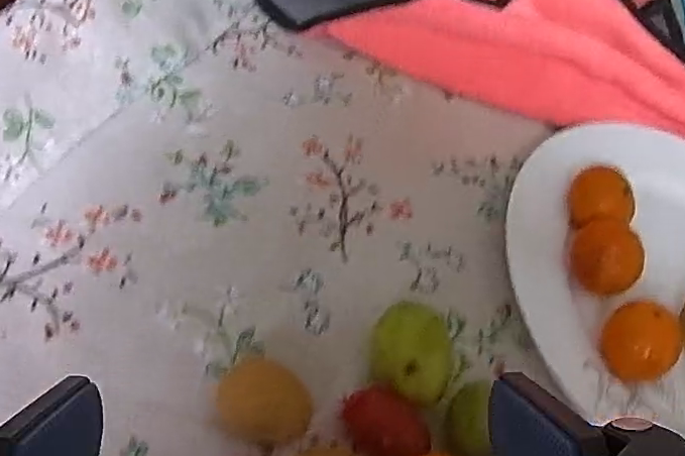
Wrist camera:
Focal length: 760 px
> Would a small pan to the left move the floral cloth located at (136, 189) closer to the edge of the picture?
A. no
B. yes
A. no
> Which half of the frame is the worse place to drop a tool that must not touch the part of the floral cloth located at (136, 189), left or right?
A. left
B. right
A. left
